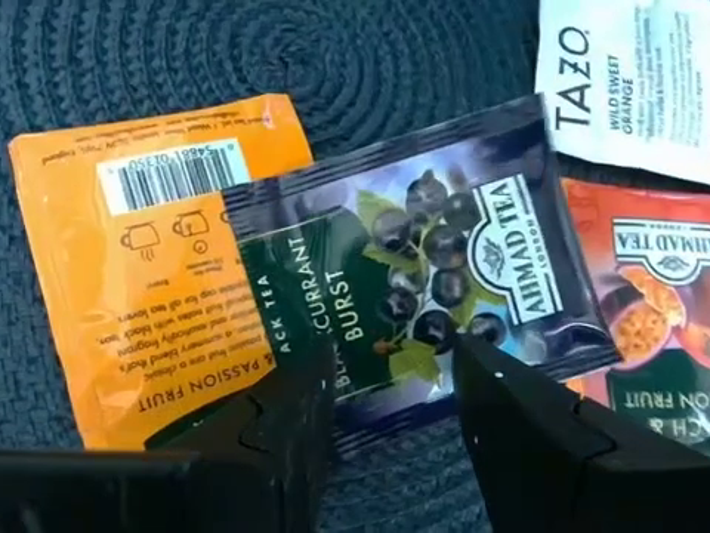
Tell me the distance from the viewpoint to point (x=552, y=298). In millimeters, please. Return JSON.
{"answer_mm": 123}
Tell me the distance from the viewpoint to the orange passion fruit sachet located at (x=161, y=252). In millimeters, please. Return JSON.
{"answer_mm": 110}
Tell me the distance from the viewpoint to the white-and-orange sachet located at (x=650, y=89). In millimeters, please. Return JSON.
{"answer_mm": 148}
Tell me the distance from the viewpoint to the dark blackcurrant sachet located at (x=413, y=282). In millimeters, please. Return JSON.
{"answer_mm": 120}
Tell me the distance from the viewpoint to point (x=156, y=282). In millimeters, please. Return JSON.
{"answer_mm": 109}
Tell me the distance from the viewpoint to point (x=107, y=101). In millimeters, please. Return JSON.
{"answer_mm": 119}
